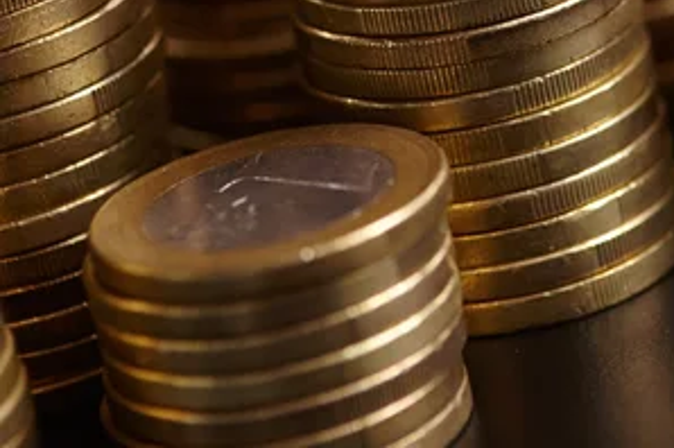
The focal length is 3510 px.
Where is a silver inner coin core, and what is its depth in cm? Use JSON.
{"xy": [268, 197], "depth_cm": 22.6}
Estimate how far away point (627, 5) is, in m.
0.24
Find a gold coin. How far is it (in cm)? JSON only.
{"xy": [279, 304], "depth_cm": 21.5}
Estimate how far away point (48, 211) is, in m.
0.23
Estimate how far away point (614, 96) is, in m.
0.24
